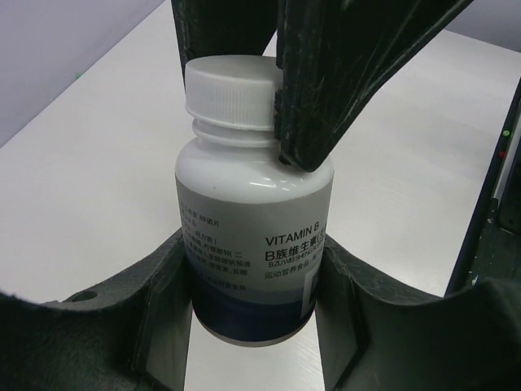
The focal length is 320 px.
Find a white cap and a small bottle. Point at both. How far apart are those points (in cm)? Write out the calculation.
White cap: pixel (230, 89), depth ≈ 7.6 cm
Small bottle: pixel (254, 211), depth ≈ 8.3 cm
Offset in the image plane ≈ 3.0 cm
Depth offset = 8.3 − 7.6 = 0.7 cm
Total distance = √(offset in the image plane² + depth offset²) = √(3.0² + 0.7²) = 3.1 cm
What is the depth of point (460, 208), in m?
0.446
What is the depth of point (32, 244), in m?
0.449
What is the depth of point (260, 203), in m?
0.082
